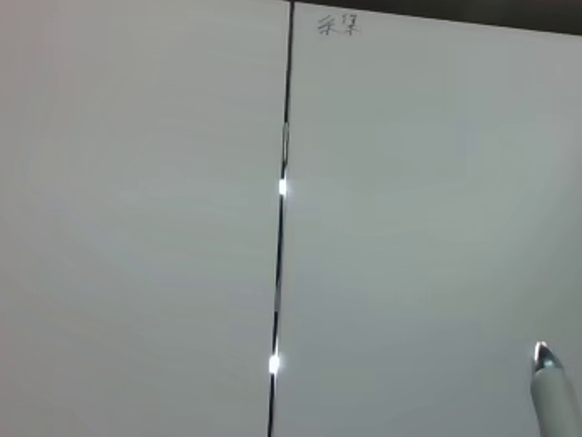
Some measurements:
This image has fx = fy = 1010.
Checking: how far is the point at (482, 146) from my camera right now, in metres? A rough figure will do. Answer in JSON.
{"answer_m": 1.02}
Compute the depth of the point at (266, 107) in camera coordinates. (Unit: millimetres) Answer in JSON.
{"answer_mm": 1005}
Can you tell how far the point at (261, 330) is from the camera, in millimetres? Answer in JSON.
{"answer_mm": 892}
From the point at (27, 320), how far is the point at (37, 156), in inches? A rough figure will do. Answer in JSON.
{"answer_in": 6}
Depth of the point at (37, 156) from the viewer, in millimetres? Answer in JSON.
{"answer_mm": 939}
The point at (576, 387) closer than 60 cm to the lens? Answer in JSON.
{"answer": false}
